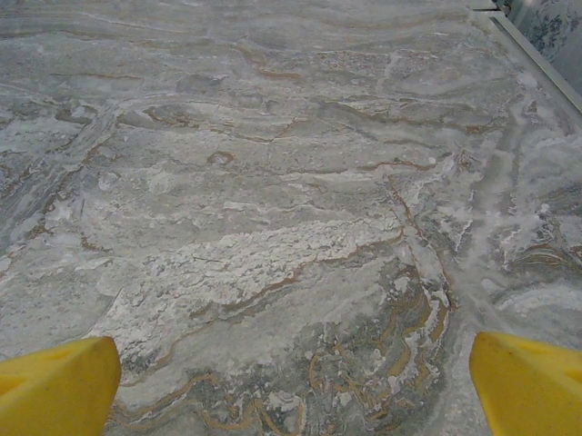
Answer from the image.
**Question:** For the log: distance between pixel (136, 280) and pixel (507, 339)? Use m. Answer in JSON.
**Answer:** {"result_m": 0.143}

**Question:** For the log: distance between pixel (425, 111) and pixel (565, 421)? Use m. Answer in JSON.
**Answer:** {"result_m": 0.208}

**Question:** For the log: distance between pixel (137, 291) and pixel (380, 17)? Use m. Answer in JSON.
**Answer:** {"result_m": 0.303}

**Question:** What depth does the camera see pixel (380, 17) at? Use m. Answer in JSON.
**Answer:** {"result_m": 0.315}

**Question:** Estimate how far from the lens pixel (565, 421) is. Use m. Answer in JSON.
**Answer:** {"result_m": 0.064}

